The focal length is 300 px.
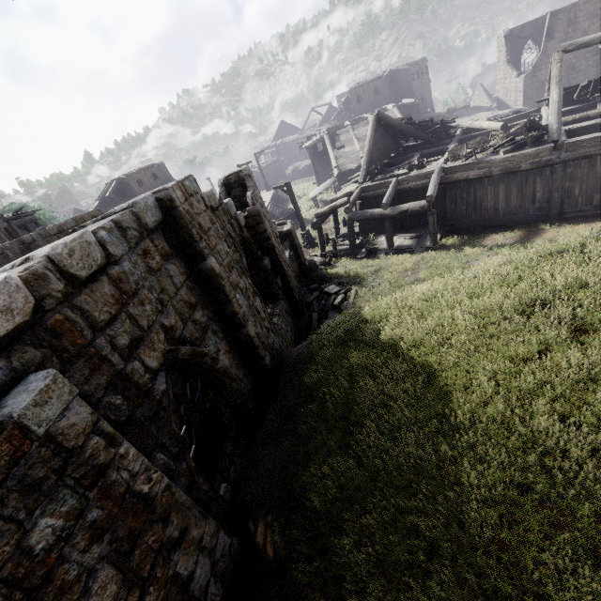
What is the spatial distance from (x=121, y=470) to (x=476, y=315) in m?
5.00

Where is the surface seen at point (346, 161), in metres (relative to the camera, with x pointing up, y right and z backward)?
(13.16, 4.30, -28.36)

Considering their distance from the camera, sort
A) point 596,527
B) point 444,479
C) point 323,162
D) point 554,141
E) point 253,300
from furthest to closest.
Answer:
1. point 323,162
2. point 554,141
3. point 253,300
4. point 444,479
5. point 596,527

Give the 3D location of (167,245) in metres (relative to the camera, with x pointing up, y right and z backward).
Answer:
(0.92, -2.22, -5.02)

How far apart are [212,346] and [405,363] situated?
334 centimetres

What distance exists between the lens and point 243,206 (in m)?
11.0

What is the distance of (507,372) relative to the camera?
365 cm

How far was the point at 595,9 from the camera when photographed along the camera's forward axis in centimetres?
2584

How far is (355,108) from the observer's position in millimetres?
39156

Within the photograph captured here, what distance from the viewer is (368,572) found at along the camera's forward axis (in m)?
2.94

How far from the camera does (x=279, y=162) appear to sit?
179ft

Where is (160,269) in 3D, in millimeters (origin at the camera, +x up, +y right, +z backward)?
(487, -2174, -4652)

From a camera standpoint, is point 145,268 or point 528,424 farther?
point 145,268

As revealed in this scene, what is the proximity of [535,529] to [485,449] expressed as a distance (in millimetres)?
710

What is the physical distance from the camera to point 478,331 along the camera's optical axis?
4.48 metres

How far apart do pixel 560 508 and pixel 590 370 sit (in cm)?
161

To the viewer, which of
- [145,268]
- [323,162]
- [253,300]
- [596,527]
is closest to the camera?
[596,527]

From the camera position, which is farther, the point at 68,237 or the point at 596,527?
the point at 68,237

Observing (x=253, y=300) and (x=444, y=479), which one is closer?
(x=444, y=479)

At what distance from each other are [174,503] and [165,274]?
10.2 ft

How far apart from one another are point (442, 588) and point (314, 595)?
1.31 metres

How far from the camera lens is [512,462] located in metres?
2.97

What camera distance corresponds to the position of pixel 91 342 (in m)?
3.19
